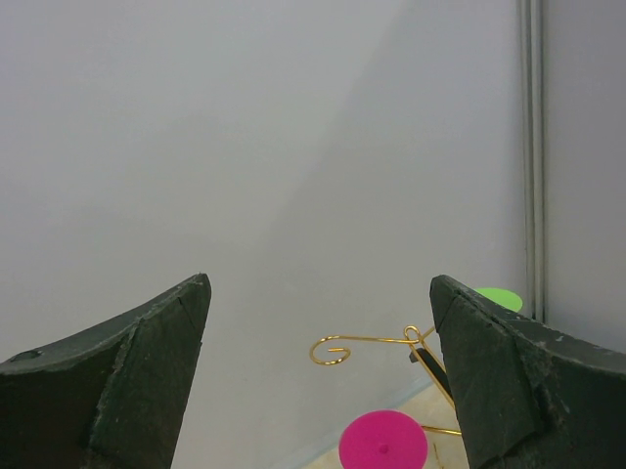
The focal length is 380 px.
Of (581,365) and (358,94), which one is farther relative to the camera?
(358,94)

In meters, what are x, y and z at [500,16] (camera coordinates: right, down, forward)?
(0.320, -0.385, 0.663)

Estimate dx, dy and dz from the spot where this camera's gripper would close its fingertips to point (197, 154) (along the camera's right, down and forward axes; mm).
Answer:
(-156, -122, 338)

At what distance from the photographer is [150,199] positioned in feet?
1.558

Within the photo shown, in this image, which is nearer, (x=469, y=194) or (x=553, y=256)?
(x=469, y=194)

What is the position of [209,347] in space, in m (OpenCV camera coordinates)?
(-0.158, 0.164, 0.557)

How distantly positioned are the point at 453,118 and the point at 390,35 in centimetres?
18.6

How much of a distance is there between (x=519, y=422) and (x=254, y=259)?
1.620 ft

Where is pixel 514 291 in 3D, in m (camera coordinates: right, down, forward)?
(0.439, 0.127, 0.851)

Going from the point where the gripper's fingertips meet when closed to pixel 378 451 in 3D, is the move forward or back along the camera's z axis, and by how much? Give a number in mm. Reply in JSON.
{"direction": "forward", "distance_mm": 171}

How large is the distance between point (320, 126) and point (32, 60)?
34.1cm

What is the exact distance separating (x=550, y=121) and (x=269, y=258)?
0.589m

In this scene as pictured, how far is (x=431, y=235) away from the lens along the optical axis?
0.704 meters

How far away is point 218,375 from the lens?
57.3 centimetres

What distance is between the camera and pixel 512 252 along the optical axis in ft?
2.688

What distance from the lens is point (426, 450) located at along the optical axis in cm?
31.0

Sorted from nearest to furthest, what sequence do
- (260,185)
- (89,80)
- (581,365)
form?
(581,365), (89,80), (260,185)

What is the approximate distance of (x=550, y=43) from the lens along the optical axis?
67.3cm

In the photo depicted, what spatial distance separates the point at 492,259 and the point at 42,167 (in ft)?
2.552

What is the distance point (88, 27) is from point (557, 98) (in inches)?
29.25

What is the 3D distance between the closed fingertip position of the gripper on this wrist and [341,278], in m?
0.489

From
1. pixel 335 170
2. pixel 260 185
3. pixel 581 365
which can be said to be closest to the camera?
pixel 581 365

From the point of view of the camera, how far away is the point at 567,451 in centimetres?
6.9

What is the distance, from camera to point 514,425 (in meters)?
0.085

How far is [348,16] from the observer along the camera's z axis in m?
0.534

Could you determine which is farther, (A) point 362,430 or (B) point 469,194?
(B) point 469,194

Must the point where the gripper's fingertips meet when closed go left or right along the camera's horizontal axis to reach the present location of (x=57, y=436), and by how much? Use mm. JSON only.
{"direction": "left", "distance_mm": 47}
